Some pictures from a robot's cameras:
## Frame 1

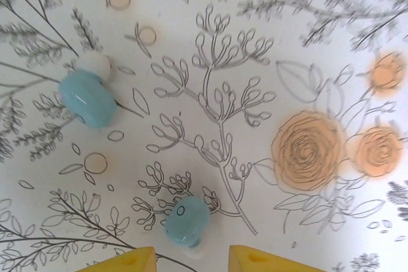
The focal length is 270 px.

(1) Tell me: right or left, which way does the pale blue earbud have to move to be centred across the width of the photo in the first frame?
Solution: right
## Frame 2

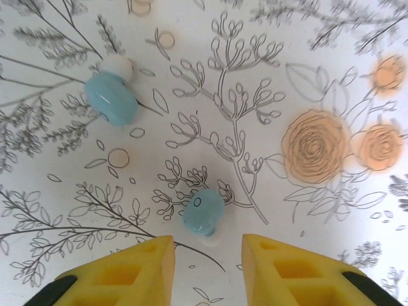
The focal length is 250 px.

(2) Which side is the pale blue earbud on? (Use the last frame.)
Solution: left
